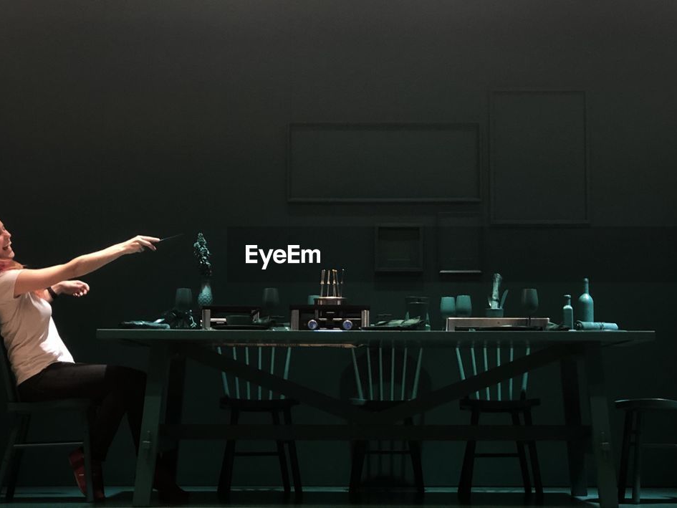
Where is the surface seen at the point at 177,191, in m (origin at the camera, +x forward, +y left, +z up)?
(5.54, 0.90, 0.35)

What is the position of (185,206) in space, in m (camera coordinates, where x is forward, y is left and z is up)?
(5.53, 0.85, 0.26)

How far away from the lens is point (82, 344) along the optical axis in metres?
5.45

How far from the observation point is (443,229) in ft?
17.9

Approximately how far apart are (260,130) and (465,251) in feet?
4.36

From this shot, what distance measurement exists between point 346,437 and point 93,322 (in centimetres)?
194

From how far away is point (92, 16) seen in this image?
5.62 meters

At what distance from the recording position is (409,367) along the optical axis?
17.9ft

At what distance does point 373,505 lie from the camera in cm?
432

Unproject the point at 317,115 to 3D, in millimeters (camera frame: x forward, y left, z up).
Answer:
(5556, 120, 777)

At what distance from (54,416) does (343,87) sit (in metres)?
2.41

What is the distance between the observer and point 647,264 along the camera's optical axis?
5398 millimetres

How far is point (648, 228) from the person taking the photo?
17.7 feet

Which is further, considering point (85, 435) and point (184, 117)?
point (184, 117)

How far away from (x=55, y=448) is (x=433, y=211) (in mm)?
2350

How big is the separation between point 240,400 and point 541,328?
5.14 ft

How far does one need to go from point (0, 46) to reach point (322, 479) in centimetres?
300

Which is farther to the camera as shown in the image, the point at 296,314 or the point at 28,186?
the point at 28,186

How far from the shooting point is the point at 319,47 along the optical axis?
18.4 ft

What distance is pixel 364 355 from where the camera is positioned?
5459mm

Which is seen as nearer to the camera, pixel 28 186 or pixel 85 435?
pixel 85 435
